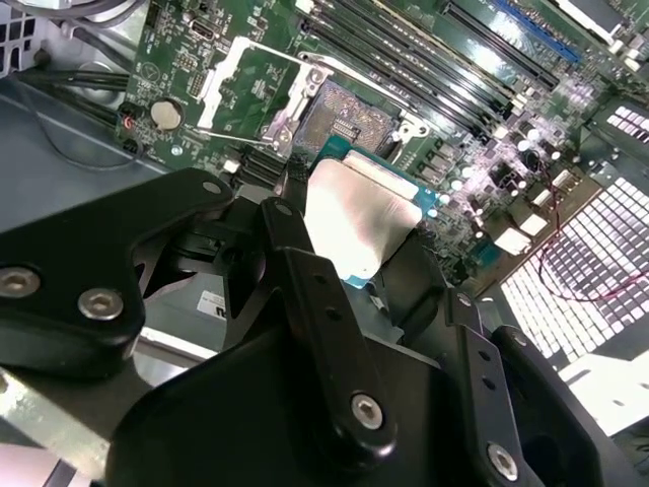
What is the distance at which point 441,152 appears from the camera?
11.24 inches

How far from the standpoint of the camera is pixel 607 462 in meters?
0.08

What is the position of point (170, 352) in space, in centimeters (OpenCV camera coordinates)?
(-7.4, 5.4, 19.7)

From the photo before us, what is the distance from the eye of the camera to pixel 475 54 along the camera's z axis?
0.25 meters

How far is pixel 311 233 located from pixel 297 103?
14.8cm

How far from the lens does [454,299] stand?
117 millimetres

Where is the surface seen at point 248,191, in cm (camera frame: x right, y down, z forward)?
(-2.2, -1.5, 12.1)

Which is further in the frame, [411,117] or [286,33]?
[411,117]

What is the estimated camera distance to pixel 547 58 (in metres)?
0.25

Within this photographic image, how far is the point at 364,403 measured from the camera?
62 mm

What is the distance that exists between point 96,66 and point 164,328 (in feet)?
0.66

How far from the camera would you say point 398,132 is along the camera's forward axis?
278 mm

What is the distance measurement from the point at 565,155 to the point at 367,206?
221 mm

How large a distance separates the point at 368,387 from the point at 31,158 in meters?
0.27

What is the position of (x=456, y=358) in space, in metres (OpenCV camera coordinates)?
(0.030, 0.026, 0.089)

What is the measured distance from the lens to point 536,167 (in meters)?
0.28

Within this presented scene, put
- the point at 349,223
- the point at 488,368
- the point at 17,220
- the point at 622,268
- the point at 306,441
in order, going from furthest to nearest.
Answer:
the point at 622,268 → the point at 17,220 → the point at 349,223 → the point at 488,368 → the point at 306,441

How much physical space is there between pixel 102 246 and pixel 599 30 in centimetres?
22.3

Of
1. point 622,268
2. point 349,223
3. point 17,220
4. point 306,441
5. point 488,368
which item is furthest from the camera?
point 622,268

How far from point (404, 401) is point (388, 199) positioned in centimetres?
8.0

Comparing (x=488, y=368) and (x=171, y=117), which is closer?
(x=488, y=368)

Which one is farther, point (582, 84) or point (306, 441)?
point (582, 84)

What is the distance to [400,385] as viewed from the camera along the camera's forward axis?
80 mm
